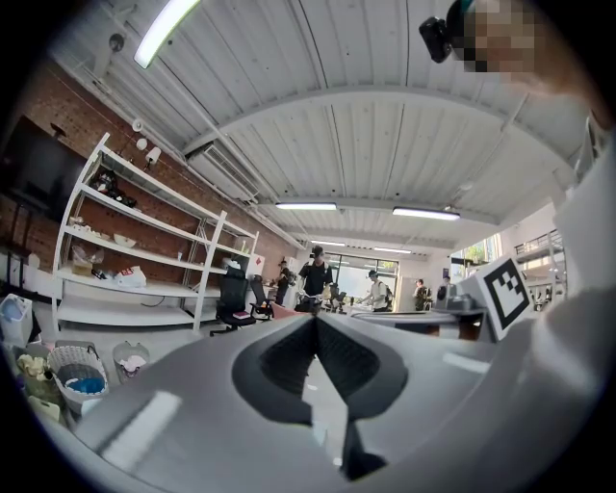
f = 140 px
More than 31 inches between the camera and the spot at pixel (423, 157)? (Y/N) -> Y
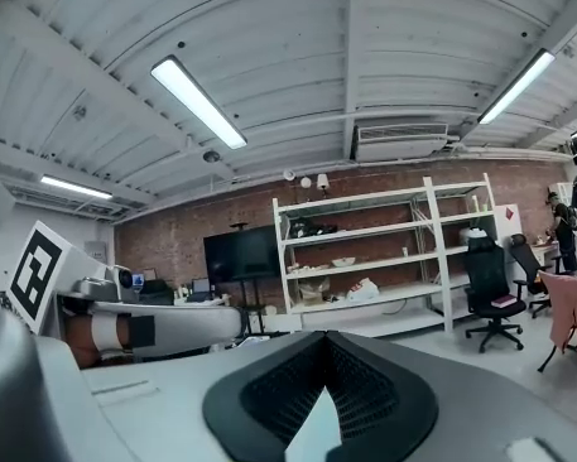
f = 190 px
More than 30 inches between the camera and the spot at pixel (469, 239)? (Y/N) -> Y
